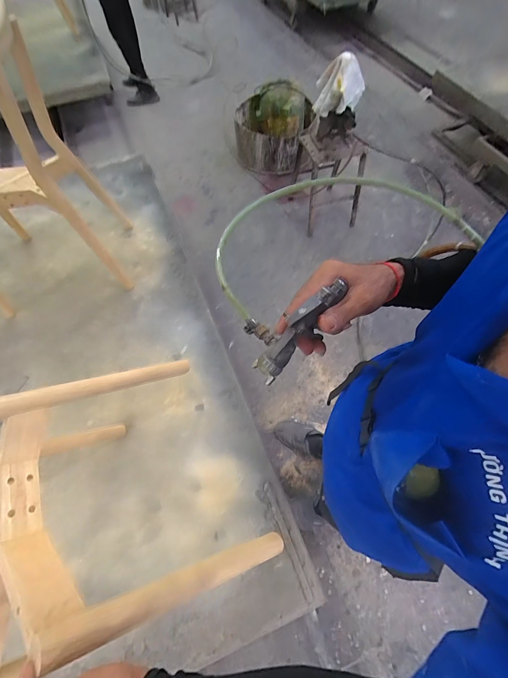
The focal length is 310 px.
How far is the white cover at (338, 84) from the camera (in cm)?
119.3
